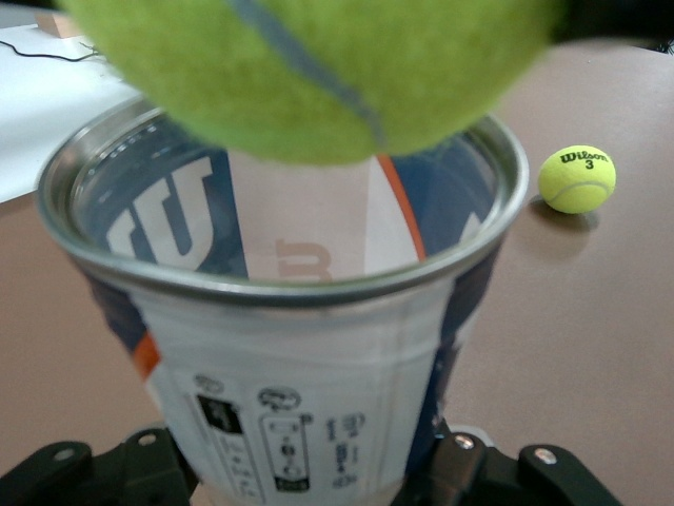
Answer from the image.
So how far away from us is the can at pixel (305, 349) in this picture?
2.5 inches
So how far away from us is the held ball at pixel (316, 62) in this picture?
2.3 inches
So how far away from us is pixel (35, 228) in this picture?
14.5 inches
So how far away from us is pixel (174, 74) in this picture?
2.4 inches
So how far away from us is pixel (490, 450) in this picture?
4.2 inches
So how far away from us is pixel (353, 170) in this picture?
5.2 inches
